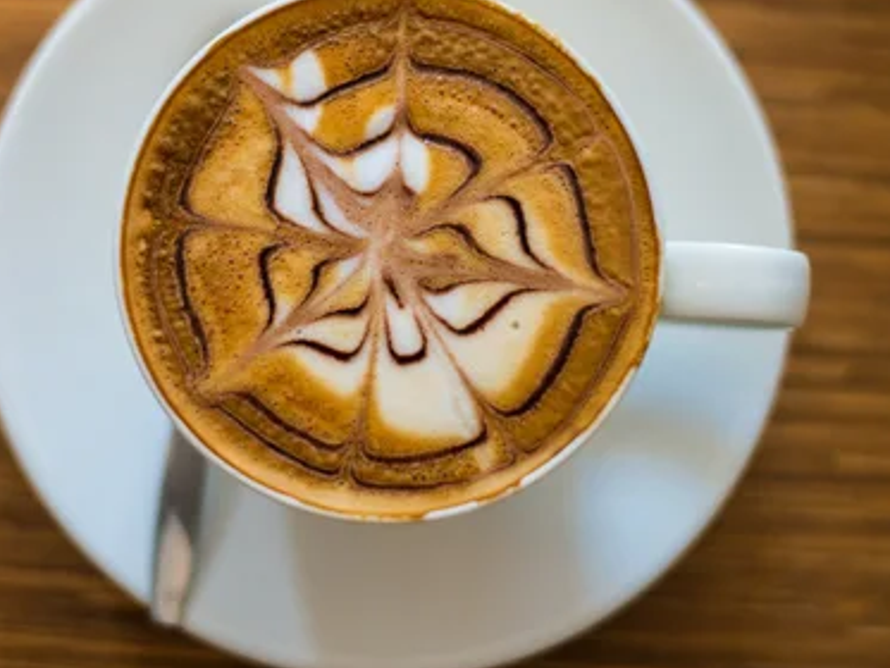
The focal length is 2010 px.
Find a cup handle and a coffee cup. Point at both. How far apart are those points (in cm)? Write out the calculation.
Cup handle: pixel (736, 285), depth ≈ 35.5 cm
Coffee cup: pixel (380, 318), depth ≈ 35.5 cm
Gap across the image ≈ 6.3 cm
Depth gap = 35.5 - 35.5 = 0.0 cm
Total distance = sqrt(gap across the image^2 + depth gap^2) = sqrt(6.3^2 + 0.0^2) = 6.3 cm
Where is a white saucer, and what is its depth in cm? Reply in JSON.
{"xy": [261, 537], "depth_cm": 38.8}
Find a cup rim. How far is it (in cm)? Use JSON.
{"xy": [122, 282], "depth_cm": 35.3}
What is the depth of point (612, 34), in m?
0.39
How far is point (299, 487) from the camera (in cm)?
35.7
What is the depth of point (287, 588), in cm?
38.8
